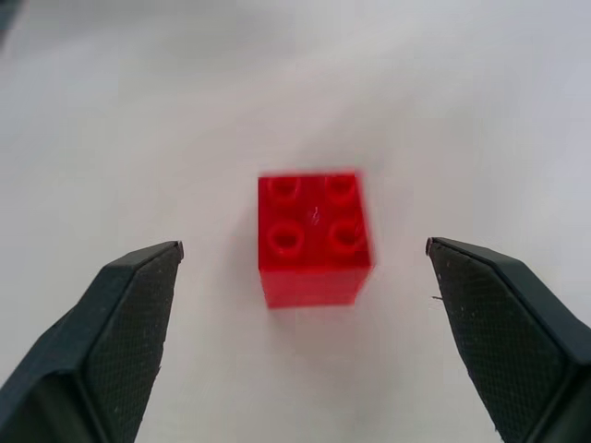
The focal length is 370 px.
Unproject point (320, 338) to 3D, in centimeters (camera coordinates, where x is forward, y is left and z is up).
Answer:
(13.0, -1.1, -4.2)

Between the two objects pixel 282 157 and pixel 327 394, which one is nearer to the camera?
pixel 327 394

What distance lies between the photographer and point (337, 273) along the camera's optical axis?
108 millimetres

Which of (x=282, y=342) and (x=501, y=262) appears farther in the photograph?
(x=282, y=342)

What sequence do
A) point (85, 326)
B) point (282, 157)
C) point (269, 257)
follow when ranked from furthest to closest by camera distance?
1. point (282, 157)
2. point (269, 257)
3. point (85, 326)

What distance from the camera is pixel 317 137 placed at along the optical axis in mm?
173

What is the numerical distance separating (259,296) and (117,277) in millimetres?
71

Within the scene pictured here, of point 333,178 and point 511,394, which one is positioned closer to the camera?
point 511,394

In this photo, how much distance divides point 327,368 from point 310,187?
0.062 metres

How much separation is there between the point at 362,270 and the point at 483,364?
0.040m

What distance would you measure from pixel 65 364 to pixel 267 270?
0.058 metres

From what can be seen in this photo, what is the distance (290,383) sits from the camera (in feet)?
0.401

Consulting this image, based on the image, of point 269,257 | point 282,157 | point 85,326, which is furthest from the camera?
point 282,157

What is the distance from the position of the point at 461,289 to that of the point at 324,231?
0.136 feet

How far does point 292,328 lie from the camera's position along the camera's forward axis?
13.2cm

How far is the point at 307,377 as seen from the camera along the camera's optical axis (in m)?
0.123

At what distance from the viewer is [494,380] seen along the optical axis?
72 mm

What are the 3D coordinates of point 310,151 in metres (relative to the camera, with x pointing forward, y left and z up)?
(0.169, -0.010, 0.032)

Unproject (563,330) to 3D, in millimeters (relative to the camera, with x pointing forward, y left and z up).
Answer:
(60, -46, -18)

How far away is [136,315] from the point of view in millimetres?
71

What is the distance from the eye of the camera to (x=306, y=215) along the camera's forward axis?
113 mm

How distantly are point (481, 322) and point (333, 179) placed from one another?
60mm

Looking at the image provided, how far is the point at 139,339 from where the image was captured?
2.83 inches
